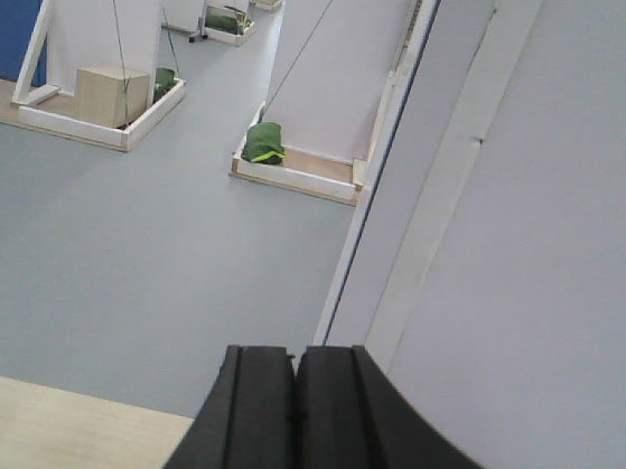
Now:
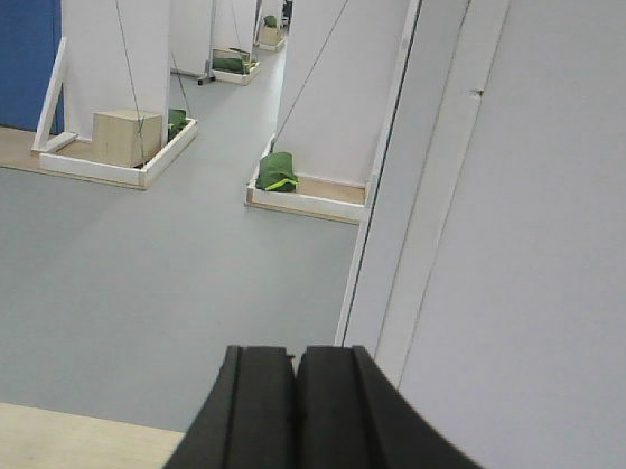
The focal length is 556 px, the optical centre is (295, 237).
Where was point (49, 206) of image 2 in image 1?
[26, 163]
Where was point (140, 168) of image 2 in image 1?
[123, 129]
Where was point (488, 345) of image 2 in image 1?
[464, 384]
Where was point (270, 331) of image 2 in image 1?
[245, 310]
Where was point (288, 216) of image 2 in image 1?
[272, 190]
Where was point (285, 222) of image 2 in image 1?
[268, 196]
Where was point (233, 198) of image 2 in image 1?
[218, 167]
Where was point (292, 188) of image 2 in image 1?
[279, 161]
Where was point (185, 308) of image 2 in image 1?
[161, 280]
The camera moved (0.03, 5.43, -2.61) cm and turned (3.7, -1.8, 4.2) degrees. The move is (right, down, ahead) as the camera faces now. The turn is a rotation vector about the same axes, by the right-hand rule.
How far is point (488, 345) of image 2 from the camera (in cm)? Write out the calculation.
Match in image 1: (464, 384)
Lens distortion: small
Without the rotation = (464, 384) rotated by (-3.7, 1.8, -4.2) degrees = (499, 411)
Parallax in y = 411 − 345 = 66 px
Pixels from centre = 411 − 237 = 174 px
Depth = (focal length × move down − pixels from centre × move ahead) ÷ parallax = (556 × 5.43 − 174 × (-2.61)) ÷ 66 = (3019.08 − (-454.14)) ÷ 66 = 3473.22 ÷ 66 = 52.6 cm
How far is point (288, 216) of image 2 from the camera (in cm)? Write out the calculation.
Match in image 1: (272, 190)
Lens distortion: small
Without the rotation = (272, 190) rotated by (-3.7, 1.8, -4.2) degrees = (287, 227)
Parallax in y = 227 − 216 = 11 px
Pixels from centre = 227 − 237 = -10 px
Depth = (focal length × move down − pixels from centre × move ahead) ÷ parallax = (556 × 5.43 − (-10) × (-2.61)) ÷ 11 = (3019.08 − 26.1) ÷ 11 = 2992.98 ÷ 11 = 272.1 cm
